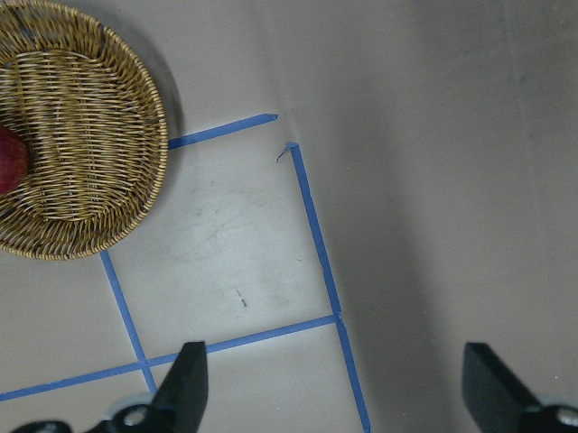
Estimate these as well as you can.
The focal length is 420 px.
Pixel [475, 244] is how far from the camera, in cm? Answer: It's about 45.9 cm away.
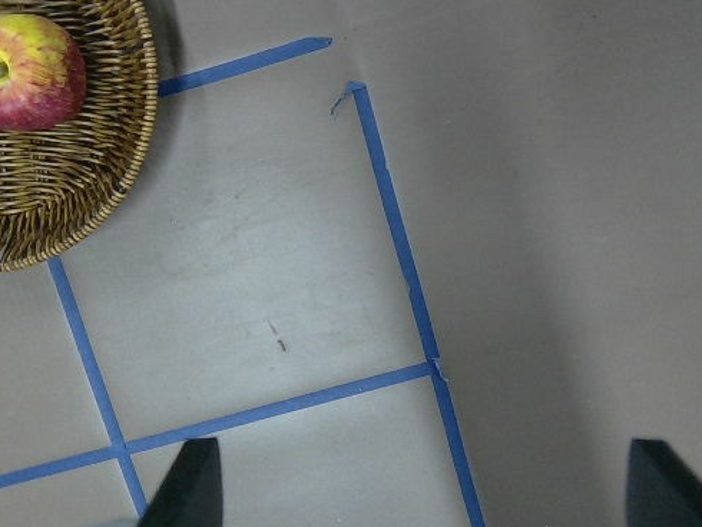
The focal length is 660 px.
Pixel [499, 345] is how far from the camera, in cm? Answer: It's about 46.4 cm away.
